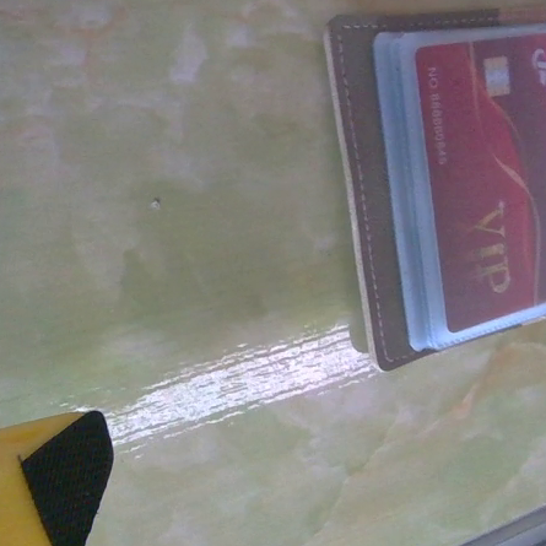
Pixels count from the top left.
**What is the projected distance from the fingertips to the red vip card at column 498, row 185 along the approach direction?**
Approximately 2.9 inches

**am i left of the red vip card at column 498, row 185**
Yes

